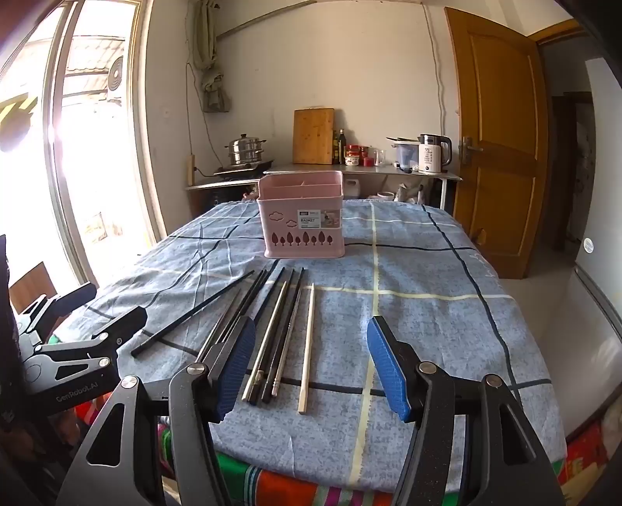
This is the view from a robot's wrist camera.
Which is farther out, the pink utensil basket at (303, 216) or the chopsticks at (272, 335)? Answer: The pink utensil basket is further away.
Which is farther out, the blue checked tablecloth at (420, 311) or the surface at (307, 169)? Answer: The surface at (307, 169) is further away.
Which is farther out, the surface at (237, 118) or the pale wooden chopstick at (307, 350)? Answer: The surface at (237, 118) is further away.
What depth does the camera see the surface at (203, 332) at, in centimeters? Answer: The surface at (203, 332) sits about 27.1 centimeters away.
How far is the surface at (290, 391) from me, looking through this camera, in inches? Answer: Estimated at 7.8 inches.
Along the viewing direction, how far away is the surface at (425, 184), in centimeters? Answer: About 152.2 centimeters from the camera.
